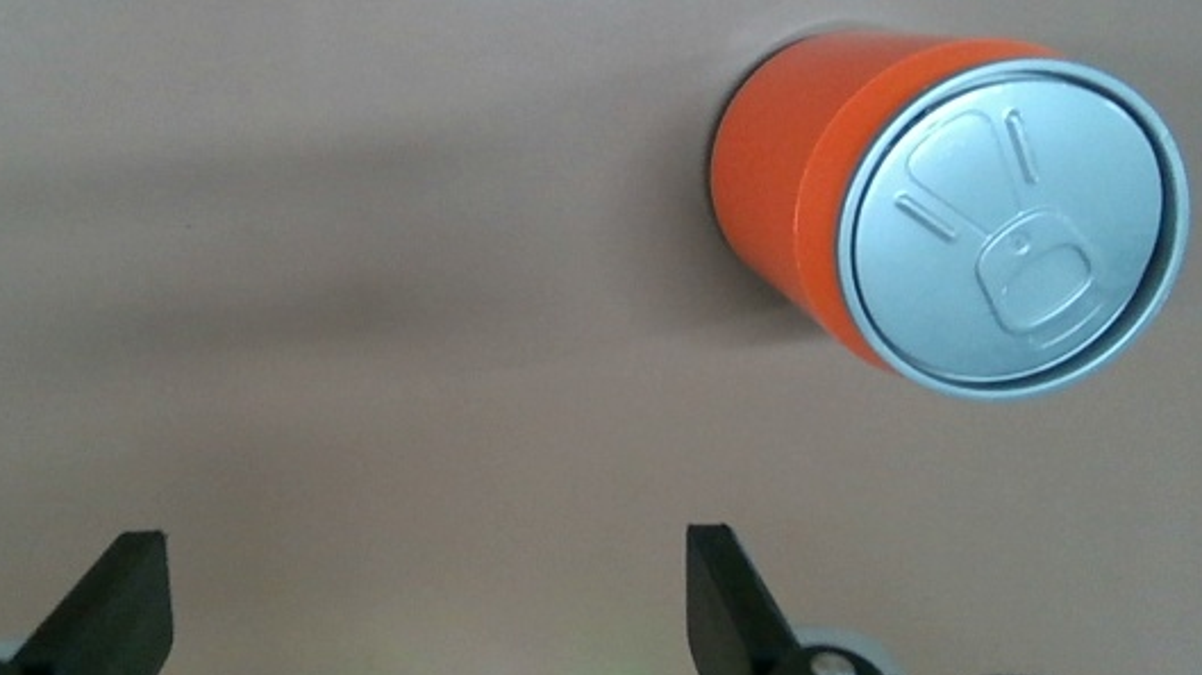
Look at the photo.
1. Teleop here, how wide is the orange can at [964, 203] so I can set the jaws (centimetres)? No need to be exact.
16
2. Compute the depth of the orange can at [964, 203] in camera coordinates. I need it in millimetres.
405
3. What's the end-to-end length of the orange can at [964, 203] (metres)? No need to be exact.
0.25
